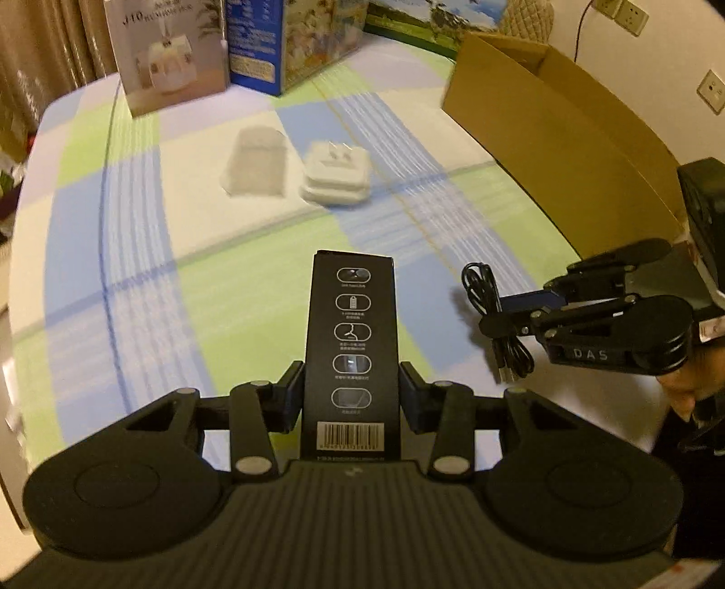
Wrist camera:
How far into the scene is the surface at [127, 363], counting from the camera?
21.3 cm
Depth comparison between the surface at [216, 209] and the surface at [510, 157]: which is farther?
the surface at [510, 157]
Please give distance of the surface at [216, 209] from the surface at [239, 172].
5.1 cm
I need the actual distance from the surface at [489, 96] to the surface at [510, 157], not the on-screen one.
8.0 cm
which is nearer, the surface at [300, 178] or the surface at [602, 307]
the surface at [602, 307]
